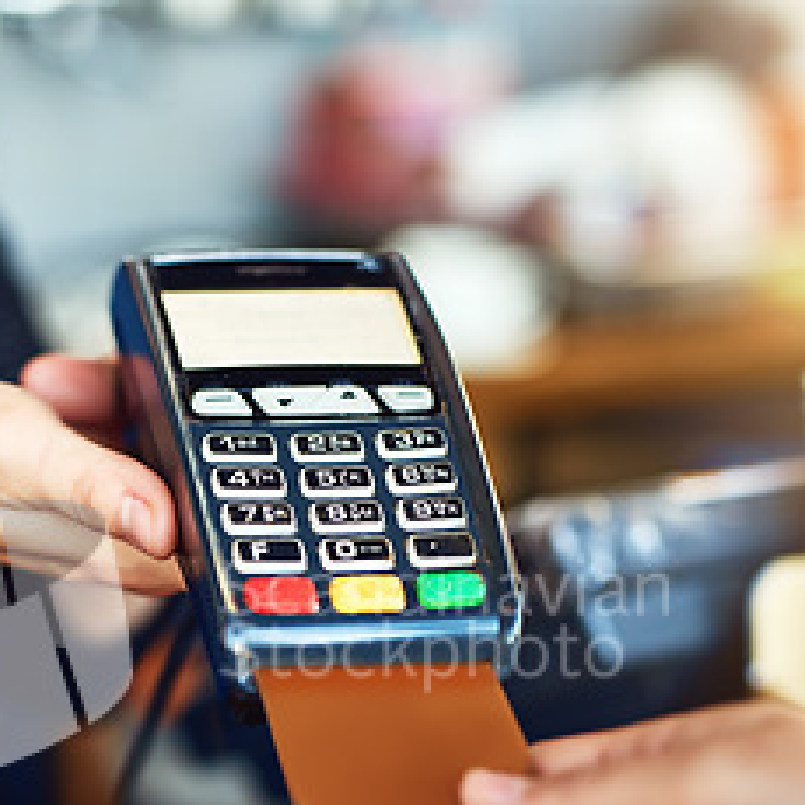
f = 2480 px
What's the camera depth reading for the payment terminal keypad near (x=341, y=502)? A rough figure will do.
23 inches
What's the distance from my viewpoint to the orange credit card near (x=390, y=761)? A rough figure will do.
21 inches
